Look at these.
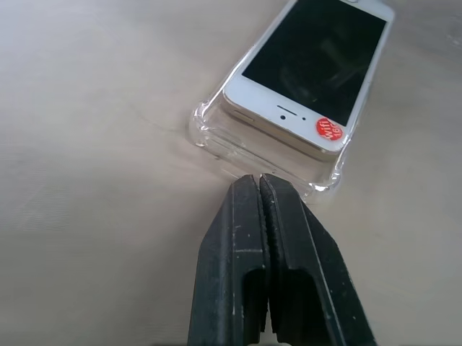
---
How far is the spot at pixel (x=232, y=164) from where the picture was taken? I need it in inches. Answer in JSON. {"estimate_in": 4.2}
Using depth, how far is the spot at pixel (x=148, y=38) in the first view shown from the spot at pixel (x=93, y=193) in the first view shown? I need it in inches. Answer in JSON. {"estimate_in": 3.2}
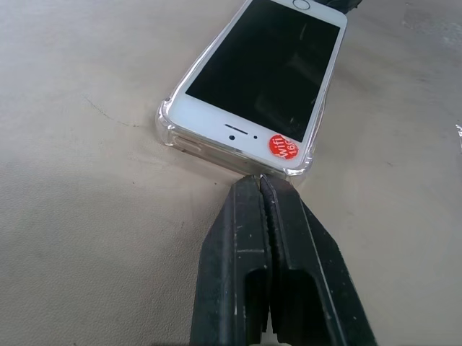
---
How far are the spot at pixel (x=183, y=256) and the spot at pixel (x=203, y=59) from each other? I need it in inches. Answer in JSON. {"estimate_in": 3.2}
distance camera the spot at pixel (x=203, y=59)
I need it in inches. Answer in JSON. {"estimate_in": 4.7}
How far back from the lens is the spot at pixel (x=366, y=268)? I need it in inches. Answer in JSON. {"estimate_in": 3.8}
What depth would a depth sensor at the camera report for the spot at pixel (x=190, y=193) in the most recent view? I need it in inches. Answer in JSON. {"estimate_in": 4.0}
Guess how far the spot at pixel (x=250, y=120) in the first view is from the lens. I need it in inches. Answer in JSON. {"estimate_in": 4.4}
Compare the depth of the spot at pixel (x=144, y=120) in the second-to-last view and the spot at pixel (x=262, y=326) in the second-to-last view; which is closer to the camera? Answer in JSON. {"estimate": "spot at pixel (x=262, y=326) in the second-to-last view"}
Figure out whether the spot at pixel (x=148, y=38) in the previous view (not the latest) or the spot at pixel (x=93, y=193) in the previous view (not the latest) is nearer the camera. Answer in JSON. {"estimate": "spot at pixel (x=93, y=193) in the previous view (not the latest)"}
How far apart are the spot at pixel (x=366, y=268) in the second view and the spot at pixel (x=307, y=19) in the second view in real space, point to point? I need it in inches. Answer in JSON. {"estimate_in": 5.1}
